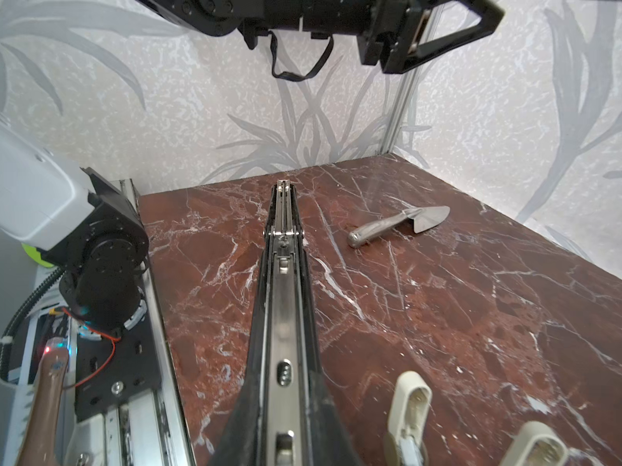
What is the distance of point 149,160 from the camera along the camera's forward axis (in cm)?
50.6

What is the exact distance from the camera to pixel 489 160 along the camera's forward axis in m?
0.681

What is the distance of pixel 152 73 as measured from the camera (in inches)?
17.22

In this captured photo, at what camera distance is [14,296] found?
10.83 inches

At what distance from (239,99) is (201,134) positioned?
4.22 inches

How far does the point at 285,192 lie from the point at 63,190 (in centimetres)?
15.9

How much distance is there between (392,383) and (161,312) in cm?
27.9

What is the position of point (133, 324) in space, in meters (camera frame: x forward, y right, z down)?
(0.270, -0.198, 0.095)

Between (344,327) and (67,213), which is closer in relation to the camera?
(67,213)

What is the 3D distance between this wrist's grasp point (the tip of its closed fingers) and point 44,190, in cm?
19.9

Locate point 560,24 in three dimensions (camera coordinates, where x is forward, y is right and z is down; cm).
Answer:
(54.4, 45.1, -35.8)

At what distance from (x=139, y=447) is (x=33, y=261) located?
0.287 m

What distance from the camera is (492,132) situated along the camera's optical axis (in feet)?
2.168

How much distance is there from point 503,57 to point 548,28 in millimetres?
71

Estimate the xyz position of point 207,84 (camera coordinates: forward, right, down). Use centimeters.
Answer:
(49.8, -20.6, -27.4)

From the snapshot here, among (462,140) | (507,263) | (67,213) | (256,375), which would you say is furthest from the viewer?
(462,140)

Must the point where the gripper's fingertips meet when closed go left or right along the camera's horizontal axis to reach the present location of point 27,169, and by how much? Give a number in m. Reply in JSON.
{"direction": "left", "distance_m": 0.172}

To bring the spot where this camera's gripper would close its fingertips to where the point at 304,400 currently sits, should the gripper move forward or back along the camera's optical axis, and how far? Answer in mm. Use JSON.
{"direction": "back", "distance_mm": 22}

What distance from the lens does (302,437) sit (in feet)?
0.205

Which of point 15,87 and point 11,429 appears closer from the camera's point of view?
point 11,429

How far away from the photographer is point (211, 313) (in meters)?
0.316

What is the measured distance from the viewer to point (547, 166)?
0.603m

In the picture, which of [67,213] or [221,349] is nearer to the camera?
[67,213]

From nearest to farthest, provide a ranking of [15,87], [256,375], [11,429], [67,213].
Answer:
1. [256,375]
2. [67,213]
3. [11,429]
4. [15,87]

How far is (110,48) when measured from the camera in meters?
0.388

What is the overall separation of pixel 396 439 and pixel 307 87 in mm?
631

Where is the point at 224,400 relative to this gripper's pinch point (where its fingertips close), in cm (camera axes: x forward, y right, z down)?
(15.6, -7.3, 10.4)
